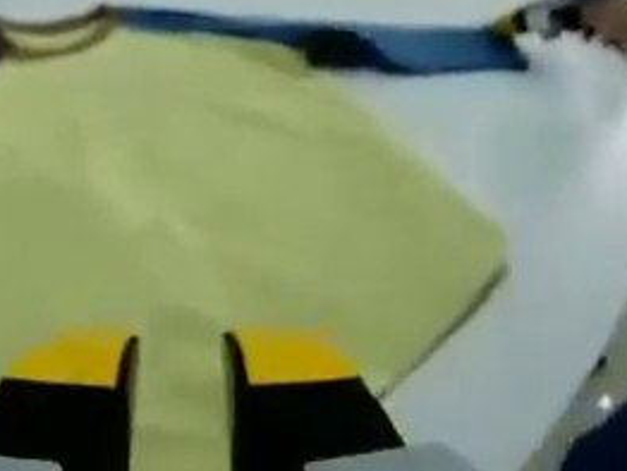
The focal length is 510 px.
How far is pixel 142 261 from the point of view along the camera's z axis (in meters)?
0.26

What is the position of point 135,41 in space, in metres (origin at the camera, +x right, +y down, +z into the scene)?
(-0.164, -0.179, 0.428)

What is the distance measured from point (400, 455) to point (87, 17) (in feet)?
1.65

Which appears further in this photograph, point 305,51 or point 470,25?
point 470,25

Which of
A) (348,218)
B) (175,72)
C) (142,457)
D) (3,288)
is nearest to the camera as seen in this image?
(142,457)

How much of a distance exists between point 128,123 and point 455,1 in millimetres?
534

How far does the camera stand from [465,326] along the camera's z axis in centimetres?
26.7

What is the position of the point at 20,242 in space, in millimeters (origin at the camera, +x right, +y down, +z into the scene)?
(-155, 10, 244)

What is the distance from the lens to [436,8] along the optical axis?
2.046 feet

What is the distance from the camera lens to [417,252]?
0.29 metres

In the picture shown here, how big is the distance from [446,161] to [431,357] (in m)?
0.17

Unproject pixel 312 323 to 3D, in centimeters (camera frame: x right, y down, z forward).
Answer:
(0.1, 4.4, 25.2)

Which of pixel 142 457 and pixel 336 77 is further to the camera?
pixel 336 77

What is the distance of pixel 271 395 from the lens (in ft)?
0.31

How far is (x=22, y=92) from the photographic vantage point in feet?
1.12

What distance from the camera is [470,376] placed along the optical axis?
0.804ft

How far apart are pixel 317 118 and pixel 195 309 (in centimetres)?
18.9

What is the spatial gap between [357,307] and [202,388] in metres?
0.09

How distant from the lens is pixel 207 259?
26.8 cm

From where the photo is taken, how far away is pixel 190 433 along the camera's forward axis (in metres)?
0.20

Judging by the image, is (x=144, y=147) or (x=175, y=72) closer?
(x=144, y=147)

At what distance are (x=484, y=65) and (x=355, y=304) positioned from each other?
1.169ft

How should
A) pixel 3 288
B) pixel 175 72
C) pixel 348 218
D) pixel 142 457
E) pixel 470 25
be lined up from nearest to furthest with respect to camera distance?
pixel 142 457 → pixel 3 288 → pixel 348 218 → pixel 175 72 → pixel 470 25
